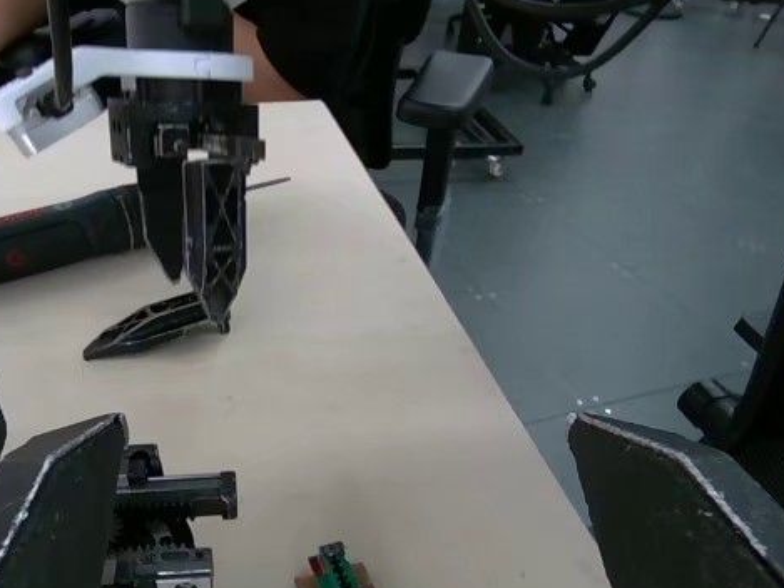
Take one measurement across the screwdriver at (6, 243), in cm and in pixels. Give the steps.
Physical size ≈ 3.5 cm
Edge pixels: (0, 217), (16, 279)
Size in the image = √((16 - 0)² + (279 - 217)²) = 64 px
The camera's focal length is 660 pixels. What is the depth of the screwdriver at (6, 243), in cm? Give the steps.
Depth = focal length · physical size / size in the image = 660 · 3.5 / 64 = 36.1 cm
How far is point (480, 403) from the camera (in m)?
0.320
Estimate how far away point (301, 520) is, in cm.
26.6
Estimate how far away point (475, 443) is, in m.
0.299
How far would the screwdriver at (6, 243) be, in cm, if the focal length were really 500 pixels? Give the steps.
Depth = focal length · physical size / size in the image = 500 · 3.5 / 64 = 27.3 cm
